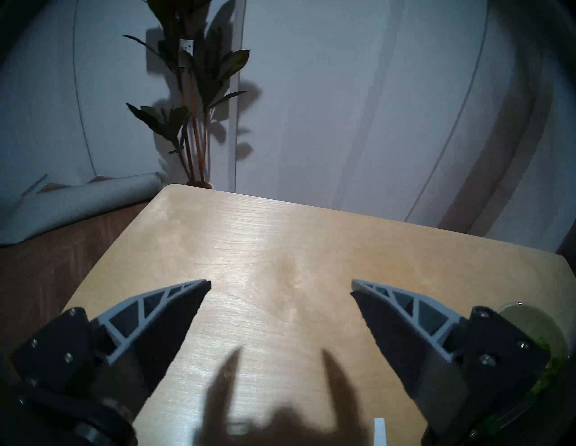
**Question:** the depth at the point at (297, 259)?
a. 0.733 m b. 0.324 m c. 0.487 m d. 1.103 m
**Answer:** b

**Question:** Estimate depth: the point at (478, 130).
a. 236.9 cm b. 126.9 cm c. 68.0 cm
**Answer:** b

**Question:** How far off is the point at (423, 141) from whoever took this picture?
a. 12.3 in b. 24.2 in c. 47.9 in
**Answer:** c

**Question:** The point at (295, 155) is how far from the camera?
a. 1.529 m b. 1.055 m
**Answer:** a

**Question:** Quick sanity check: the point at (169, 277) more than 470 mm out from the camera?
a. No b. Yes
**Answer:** a

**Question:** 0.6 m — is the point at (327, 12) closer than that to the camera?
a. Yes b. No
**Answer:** b

